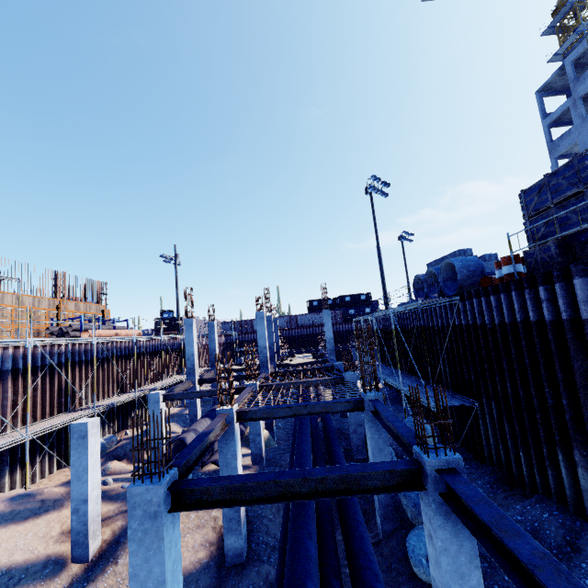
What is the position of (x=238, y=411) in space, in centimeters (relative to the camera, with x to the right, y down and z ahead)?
(-189, 399, 1001)

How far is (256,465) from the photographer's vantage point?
14336mm

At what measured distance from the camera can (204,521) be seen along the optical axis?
10.8m

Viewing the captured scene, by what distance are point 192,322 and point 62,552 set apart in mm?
12528

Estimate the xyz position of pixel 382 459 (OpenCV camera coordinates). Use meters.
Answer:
(2.87, 5.37, 9.52)

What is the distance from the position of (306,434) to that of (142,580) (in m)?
8.97

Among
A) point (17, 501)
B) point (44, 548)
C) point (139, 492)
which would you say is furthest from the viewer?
point (17, 501)

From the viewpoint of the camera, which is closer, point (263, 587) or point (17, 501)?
point (263, 587)

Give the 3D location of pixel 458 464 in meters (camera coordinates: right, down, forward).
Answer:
(2.70, 2.79, 4.81)

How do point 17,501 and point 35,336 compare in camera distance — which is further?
point 35,336

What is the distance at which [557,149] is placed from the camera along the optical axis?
107 ft

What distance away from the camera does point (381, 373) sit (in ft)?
64.6

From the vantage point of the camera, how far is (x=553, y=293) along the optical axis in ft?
24.3

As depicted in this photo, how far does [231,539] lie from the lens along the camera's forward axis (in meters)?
9.37

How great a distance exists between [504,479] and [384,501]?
421 cm

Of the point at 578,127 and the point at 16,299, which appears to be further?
the point at 578,127

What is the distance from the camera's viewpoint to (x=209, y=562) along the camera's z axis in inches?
371

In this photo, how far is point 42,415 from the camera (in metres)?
14.9

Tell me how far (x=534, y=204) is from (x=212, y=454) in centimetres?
1585

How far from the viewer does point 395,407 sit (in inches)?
760

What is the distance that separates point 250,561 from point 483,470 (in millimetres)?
8569

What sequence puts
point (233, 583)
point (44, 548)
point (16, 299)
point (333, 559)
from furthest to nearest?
point (16, 299), point (44, 548), point (233, 583), point (333, 559)

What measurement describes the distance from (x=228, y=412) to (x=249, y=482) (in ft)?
16.8
